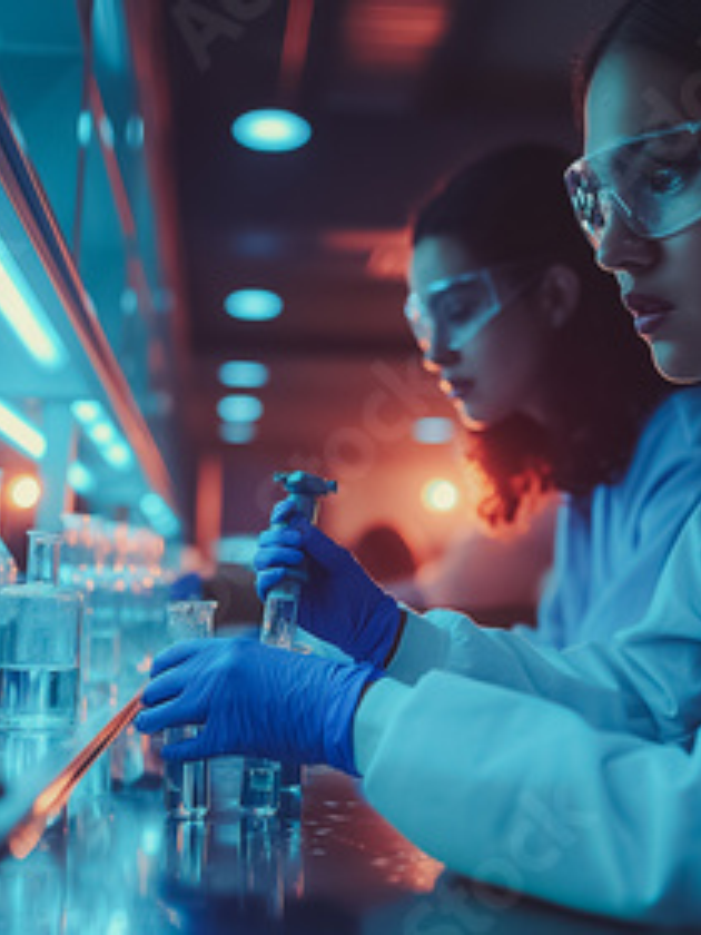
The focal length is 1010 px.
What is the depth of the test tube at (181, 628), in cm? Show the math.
Endpoints: (192, 599), (184, 820)
Physical size ~ 23.4 cm
Size in pixels = sqrt((192 - 184)**2 + (820 - 599)**2) = 221 px
Distance from the camera = focal length * physical size / size in pixels = 1010 * 23.4 / 221 = 106.9 cm
